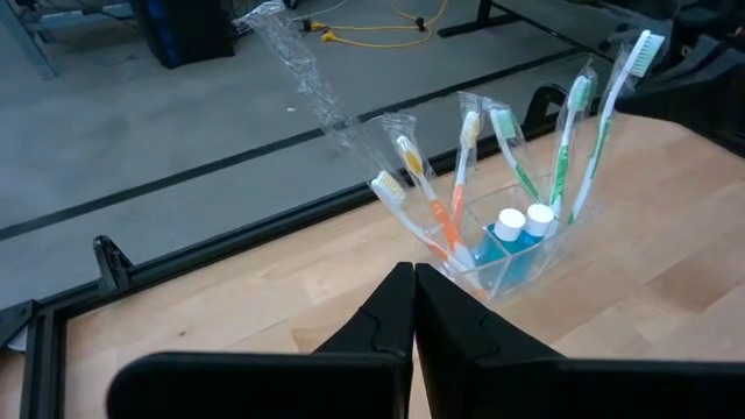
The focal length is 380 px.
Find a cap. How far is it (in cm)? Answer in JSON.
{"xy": [510, 222], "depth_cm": 32.6}
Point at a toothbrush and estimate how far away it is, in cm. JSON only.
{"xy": [650, 41], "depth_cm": 28.6}
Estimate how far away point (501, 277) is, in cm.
35.3
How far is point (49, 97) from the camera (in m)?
2.226
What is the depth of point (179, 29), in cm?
240.9
